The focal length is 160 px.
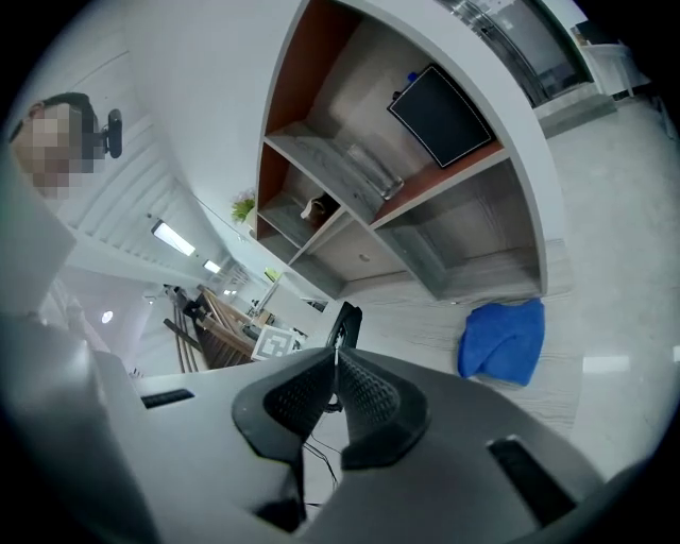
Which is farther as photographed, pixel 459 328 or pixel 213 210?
pixel 213 210

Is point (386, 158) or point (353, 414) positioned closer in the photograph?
point (353, 414)

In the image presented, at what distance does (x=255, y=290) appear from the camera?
3.760 metres

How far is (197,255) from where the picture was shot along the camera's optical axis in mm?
2742

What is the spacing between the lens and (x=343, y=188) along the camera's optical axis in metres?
0.291

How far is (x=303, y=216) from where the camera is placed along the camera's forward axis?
458 millimetres

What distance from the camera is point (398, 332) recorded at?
16.81 inches

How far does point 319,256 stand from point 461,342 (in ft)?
2.434

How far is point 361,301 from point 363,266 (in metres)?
0.158

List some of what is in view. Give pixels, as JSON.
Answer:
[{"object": "blue cloth", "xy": [504, 339]}]

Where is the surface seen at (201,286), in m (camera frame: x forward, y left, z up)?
(3.247, 3.471, -0.381)

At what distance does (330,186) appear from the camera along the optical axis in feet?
0.915

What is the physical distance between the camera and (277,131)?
24.2 cm

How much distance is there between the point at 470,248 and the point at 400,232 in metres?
0.207

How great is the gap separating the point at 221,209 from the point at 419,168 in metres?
1.660

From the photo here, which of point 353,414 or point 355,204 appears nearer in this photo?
point 353,414

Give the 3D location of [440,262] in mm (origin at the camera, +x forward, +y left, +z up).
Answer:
(416, -284, 23)

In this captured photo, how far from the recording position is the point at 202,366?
100.86 inches
